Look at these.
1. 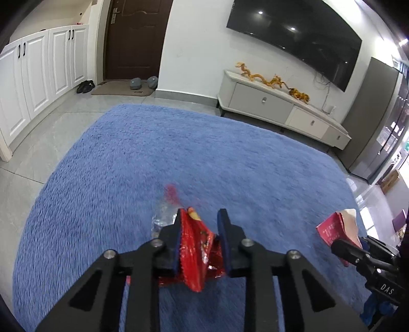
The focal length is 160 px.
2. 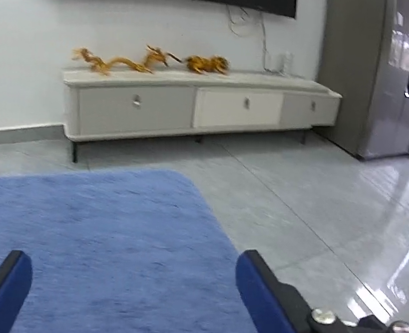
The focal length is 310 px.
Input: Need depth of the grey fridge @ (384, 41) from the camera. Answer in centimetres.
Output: 165.9
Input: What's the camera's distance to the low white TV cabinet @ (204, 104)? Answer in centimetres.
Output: 159.2
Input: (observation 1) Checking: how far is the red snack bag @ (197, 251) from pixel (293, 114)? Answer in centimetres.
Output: 154.5
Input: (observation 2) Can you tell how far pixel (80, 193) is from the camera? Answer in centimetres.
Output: 40.5
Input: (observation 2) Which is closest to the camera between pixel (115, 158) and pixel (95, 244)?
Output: pixel (95, 244)
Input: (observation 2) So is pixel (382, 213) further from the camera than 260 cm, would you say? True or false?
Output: False
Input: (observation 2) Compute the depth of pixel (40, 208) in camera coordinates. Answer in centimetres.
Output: 35.8
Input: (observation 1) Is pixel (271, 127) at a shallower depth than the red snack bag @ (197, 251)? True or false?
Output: False
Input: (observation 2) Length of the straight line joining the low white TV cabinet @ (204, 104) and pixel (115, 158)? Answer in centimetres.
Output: 54.3
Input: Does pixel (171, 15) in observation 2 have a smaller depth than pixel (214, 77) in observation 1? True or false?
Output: False
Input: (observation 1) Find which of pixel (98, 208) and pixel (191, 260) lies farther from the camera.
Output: pixel (98, 208)
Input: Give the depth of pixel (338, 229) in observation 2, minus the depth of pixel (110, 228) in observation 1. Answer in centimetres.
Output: 114.8
